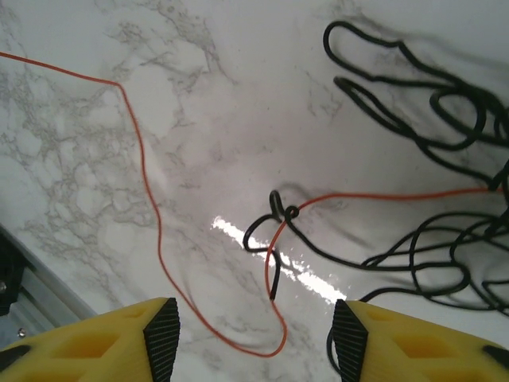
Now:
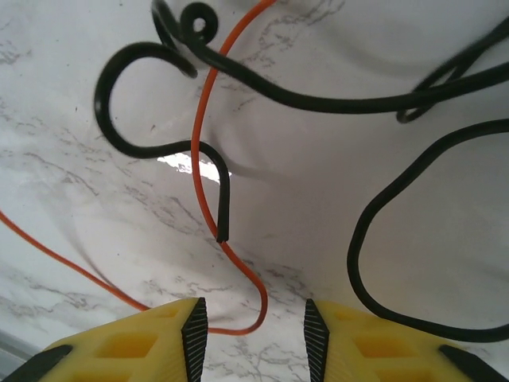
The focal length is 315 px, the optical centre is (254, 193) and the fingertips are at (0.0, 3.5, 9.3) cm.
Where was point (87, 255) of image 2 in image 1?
[190, 293]
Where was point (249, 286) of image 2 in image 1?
[278, 330]
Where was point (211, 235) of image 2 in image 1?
[266, 296]
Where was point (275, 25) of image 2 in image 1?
[316, 207]
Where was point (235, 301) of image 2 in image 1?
[268, 338]
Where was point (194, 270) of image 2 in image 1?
[249, 315]
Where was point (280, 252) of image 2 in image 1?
[300, 315]
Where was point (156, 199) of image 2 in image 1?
[240, 270]
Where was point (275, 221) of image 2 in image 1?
[300, 297]
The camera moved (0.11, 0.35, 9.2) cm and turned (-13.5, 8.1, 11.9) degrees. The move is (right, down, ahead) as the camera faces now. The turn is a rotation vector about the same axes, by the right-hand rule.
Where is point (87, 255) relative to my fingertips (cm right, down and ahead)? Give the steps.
Match in image 1: (190, 293)
Lens distortion: small
With the camera's turn undone = (190, 293) rotated by (13.5, -8.1, -11.9) degrees = (161, 233)
Parallax in x = 161 - 87 = 74 px
Pixels from centre = 161 - 254 = -93 px
Depth = (focal length · move right - pixels from centre · move ahead) / parallax = (315 · 0.11 - (-93) · 9.2) / 74 = (34.65 - (-855.6)) / 74 = 890.25 / 74 = 12.0 cm
Right of the camera = (x - centre x) · depth / focal length = (87 - 254) · 12.0 / 315 = -6.4 cm
Down from the camera = (y - centre y) · depth / focal length = (255 - 193) · 12.0 / 315 = 2.4 cm
From the fingertips = (right, down, depth) - fingertips = (-6.4, 2.4, 12.0) - (0.0, 3.5, 9.3) = (-6.4, -1.1, 2.7) cm
Between the fingers? no
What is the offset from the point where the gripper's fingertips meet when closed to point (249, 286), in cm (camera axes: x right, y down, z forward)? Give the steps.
Match in image 1: (278, 330)
Lens distortion: small
With the camera's turn undone = (278, 330) rotated by (13.5, -8.1, -11.9) degrees = (252, 246)
Parallax in y = 246 - 286 = -40 px
Pixels from centre = 246 - 193 = 53 px
Depth = (focal length · move down - pixels from centre · move ahead) / parallax = (315 · 0.35 - 53 · 9.2) / (-40) = (110.25 - 487.6) / (-40) = -377.35 / (-40) = 9.4 cm
Right of the camera = (x - centre x) · depth / focal length = (249 - 254) · 9.4 / 315 = -0.1 cm
Down from the camera = (y - centre y) · depth / focal length = (286 - 193) · 9.4 / 315 = 2.8 cm
From the fingertips = (right, down, depth) - fingertips = (-0.1, 2.8, 9.4) - (0.0, 3.5, 9.3) = (-0.1, -0.7, 0.1) cm
Between the fingers? yes
